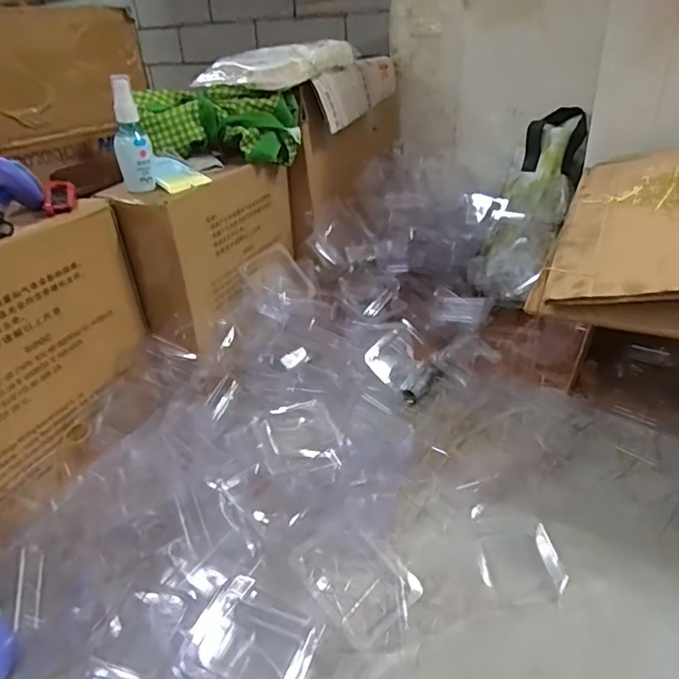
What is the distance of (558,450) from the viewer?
1.979ft

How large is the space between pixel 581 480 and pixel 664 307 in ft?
0.64

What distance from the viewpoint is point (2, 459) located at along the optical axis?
0.53m

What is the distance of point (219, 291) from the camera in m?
0.71

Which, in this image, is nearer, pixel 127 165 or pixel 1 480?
pixel 1 480

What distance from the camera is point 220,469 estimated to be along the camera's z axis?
0.55 m

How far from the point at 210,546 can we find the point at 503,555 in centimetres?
26.8

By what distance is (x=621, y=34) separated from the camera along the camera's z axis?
750 millimetres

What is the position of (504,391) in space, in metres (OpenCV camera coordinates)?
(0.210, 0.066, 0.689)

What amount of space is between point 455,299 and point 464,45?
0.46m

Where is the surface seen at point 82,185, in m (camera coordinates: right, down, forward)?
(-0.378, -0.227, 0.795)

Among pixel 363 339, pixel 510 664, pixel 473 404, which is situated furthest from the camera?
pixel 363 339

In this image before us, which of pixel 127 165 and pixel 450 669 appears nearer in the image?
pixel 450 669

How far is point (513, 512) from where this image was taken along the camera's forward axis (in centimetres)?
53.9

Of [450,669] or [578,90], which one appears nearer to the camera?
[450,669]

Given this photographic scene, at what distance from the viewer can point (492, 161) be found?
37.68 inches

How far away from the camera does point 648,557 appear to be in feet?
1.60

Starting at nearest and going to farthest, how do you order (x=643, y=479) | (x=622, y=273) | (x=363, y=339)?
(x=622, y=273) < (x=643, y=479) < (x=363, y=339)

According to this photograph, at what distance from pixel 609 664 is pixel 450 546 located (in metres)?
0.15

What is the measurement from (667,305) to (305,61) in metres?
0.53

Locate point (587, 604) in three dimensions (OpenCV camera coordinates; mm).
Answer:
(205, 220, 448)

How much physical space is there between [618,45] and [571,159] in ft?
0.56

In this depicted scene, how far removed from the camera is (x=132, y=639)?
438mm
